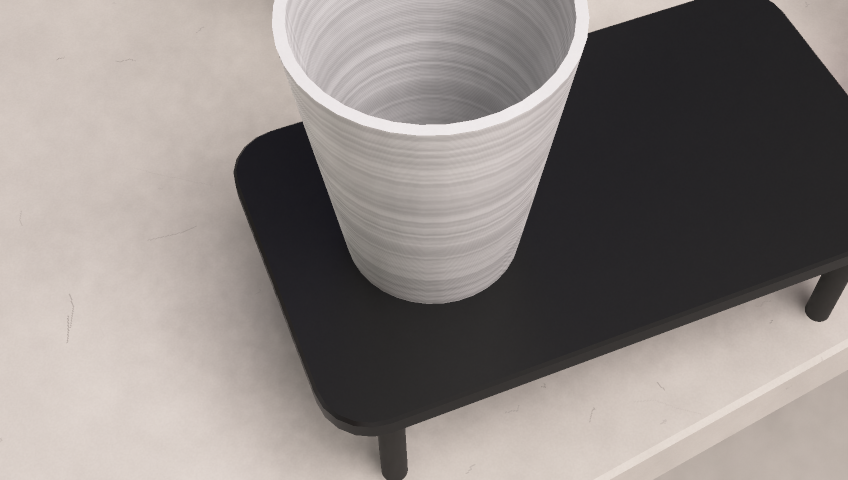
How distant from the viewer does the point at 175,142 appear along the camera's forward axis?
0.448 m

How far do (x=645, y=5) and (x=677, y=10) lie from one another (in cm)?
8.7

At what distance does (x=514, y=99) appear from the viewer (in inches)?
12.83

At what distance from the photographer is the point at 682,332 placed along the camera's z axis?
40.0 cm

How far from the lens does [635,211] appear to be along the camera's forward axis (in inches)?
13.96

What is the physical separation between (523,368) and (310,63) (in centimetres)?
10.2

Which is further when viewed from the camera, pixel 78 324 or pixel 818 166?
pixel 78 324

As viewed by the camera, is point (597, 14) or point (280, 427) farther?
point (597, 14)

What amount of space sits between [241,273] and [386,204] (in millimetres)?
140

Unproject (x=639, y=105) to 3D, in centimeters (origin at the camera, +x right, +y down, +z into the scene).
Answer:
(6.9, -4.3, 37.7)

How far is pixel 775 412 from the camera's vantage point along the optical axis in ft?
3.420

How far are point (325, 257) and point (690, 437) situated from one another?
0.136m

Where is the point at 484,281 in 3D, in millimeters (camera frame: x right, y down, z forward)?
(17, 12, 334)

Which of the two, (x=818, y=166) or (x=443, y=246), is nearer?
(x=443, y=246)

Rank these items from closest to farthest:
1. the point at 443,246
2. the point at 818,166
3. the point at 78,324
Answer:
1. the point at 443,246
2. the point at 818,166
3. the point at 78,324

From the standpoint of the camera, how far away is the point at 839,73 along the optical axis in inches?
18.23

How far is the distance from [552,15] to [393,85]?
60 millimetres

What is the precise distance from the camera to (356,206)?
0.298 metres

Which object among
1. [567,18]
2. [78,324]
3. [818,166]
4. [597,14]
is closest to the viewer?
[567,18]

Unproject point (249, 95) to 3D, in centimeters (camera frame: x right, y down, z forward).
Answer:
(-6.8, -5.7, 46.1)

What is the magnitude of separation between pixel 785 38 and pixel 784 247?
84 millimetres

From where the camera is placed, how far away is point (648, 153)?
1.203 ft

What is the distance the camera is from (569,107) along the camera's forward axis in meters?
0.377
